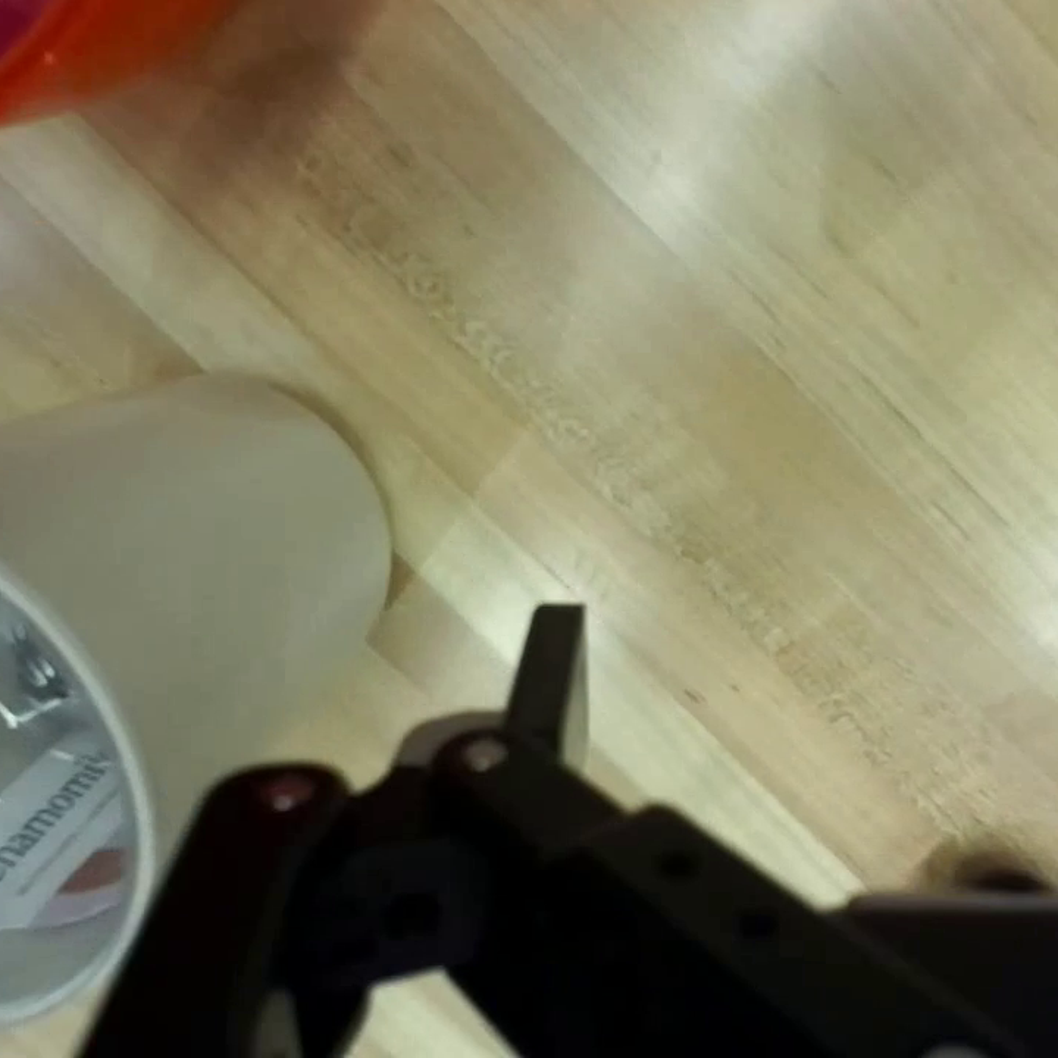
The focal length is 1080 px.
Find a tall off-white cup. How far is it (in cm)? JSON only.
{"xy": [68, 589], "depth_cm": 16.2}
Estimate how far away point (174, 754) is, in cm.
17.2
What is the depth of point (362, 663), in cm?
29.2
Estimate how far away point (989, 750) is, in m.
0.27
